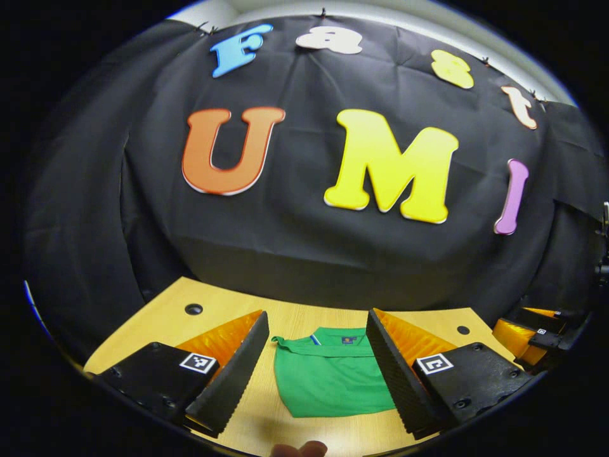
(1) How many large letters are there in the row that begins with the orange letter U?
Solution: Three letters
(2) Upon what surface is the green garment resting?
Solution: The green garment is resting on the wooden table.
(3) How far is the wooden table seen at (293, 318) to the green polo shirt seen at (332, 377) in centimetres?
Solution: 24.0 centimeters
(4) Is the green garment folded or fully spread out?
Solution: The green garment is folded.
